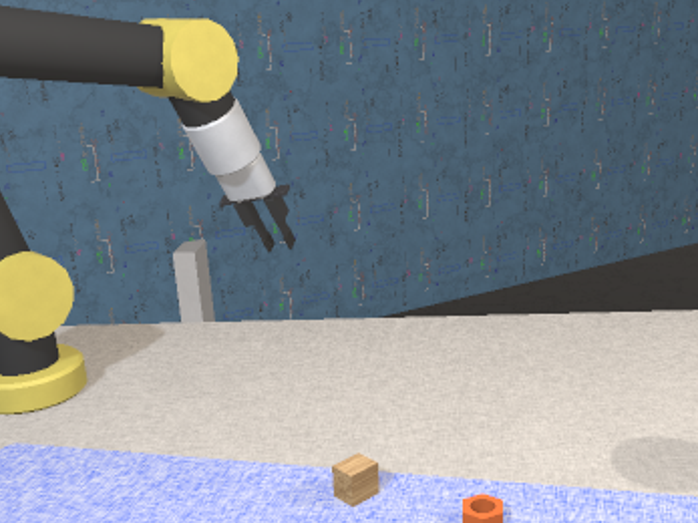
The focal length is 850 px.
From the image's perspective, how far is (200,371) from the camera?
100.0 cm

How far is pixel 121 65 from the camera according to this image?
943 millimetres

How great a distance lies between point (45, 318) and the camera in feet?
3.010

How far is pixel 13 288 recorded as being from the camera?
0.889 m

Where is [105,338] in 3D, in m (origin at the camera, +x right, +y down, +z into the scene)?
(-0.305, 0.100, 1.113)

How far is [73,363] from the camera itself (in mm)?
954

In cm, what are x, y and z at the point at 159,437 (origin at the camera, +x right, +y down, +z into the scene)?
(-18.4, 17.4, 85.2)

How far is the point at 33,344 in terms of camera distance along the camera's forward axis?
3.048 ft

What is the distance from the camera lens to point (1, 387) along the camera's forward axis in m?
0.909

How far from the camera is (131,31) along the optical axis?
3.124ft
